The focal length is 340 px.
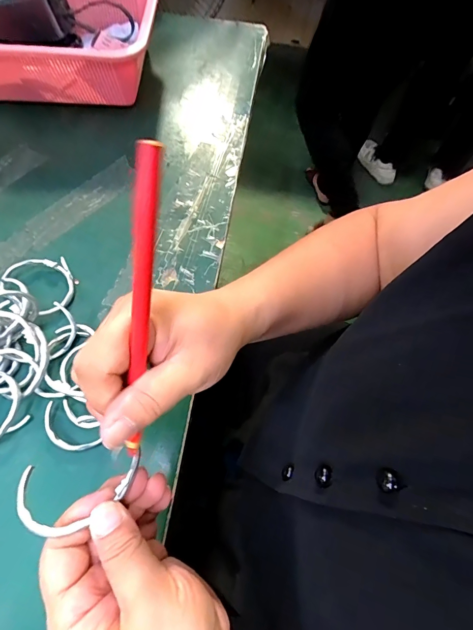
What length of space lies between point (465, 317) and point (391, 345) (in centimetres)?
4.1

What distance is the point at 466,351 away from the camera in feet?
0.53

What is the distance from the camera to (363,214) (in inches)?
12.42

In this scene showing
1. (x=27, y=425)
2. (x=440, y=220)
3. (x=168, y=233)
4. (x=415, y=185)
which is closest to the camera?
(x=440, y=220)

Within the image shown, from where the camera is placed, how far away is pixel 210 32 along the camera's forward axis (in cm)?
52.9

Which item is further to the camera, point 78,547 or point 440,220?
point 440,220

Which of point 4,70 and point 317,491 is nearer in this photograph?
point 317,491

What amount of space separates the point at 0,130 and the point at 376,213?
1.518 feet

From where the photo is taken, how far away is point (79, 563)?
0.17 metres

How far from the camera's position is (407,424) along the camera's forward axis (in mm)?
170

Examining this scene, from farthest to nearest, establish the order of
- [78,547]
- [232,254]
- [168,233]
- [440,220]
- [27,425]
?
[232,254] → [168,233] → [27,425] → [440,220] → [78,547]

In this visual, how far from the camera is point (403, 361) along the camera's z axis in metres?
0.18

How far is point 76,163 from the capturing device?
0.41m

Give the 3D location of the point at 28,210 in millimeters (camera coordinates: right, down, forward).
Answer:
(-232, -117, 374)

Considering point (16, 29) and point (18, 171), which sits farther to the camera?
point (16, 29)

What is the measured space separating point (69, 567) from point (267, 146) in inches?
67.98

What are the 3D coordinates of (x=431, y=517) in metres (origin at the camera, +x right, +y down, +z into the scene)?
(0.083, 0.086, 0.143)

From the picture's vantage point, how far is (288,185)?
157.5 cm

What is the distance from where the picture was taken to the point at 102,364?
157mm

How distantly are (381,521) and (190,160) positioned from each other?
0.41m

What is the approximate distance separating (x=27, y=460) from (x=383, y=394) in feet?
0.89

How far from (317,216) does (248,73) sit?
37.96 inches

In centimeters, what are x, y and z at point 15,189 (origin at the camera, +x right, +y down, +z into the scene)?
(-25.4, -14.5, 38.6)
